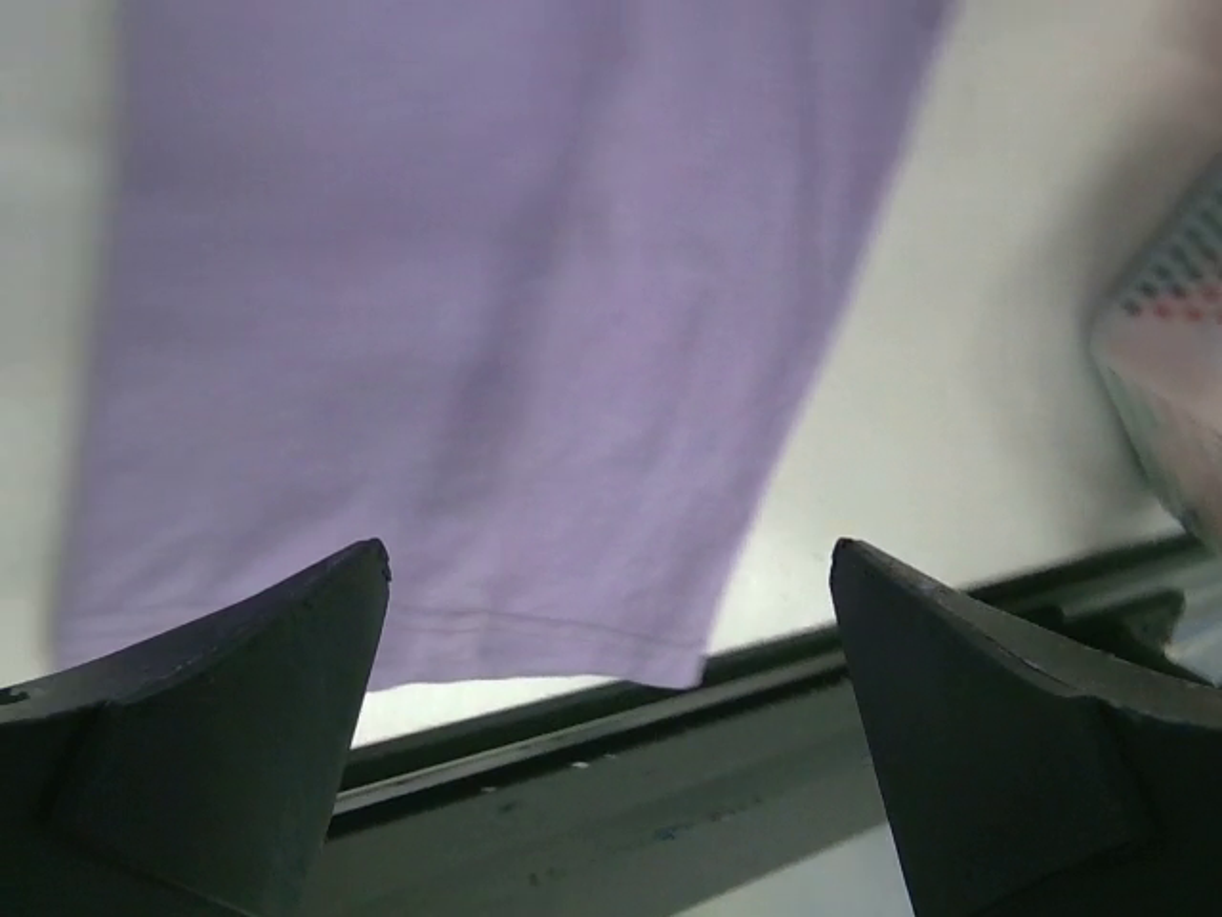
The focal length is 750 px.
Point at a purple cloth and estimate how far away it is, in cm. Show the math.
Position in the image: (482, 277)
Opposite edges: (100, 342), (825, 342)
Apparent size = 825 - 100 = 725 px
True size ≈ 22.7 cm
Distance from the camera = focal length * true size / apparent size = 750 * 22.7 / 725 = 23.5 cm
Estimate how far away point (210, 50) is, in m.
0.17
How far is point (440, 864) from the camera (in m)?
0.31
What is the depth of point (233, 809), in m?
0.09
